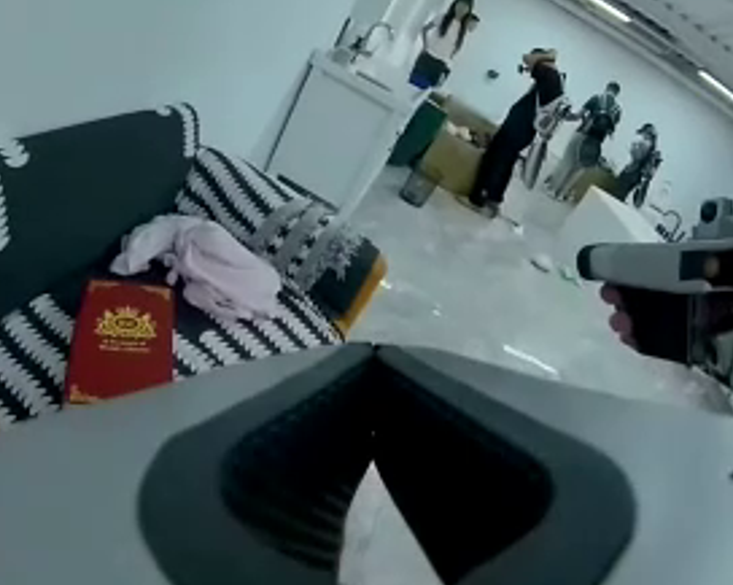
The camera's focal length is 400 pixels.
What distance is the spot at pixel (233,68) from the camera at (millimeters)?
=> About 1020 millimeters.
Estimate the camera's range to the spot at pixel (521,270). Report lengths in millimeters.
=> About 2728 millimeters.
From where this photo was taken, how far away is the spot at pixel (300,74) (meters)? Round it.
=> About 1.48 meters.
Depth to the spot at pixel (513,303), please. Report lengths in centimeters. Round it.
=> About 237 centimeters.
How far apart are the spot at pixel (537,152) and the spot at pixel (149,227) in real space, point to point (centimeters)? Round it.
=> About 288 centimeters.
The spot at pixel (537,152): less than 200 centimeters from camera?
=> No.
